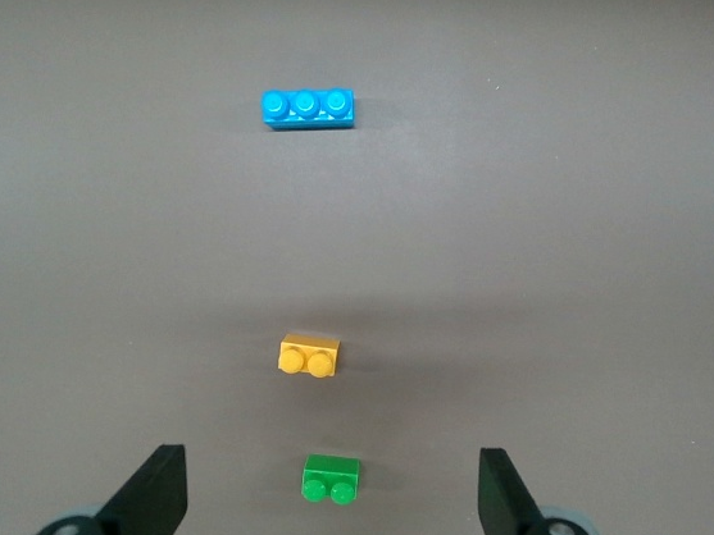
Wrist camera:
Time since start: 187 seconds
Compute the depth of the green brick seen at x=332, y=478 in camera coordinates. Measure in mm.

563

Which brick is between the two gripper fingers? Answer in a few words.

The green brick

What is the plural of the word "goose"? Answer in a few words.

Geese

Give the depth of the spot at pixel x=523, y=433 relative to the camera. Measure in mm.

589

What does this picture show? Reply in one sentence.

Three toy building bricks, one blue, one yellow and one green, lie on a plain grey surface in front of two dark gripper fingers.

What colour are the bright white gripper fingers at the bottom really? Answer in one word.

Black

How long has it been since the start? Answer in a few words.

187 seconds

